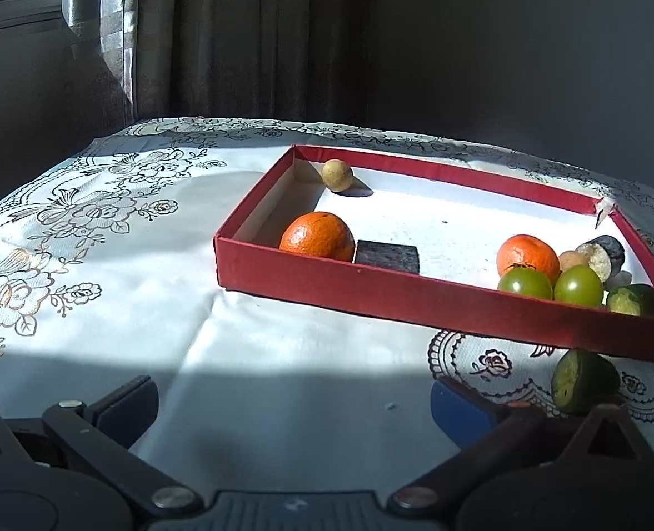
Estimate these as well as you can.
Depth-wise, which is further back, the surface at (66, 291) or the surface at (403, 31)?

Farther: the surface at (403, 31)

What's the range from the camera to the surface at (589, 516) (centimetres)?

About 4.7 centimetres from the camera.

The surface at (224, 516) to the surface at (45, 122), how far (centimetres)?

The distance is about 80.3 centimetres.

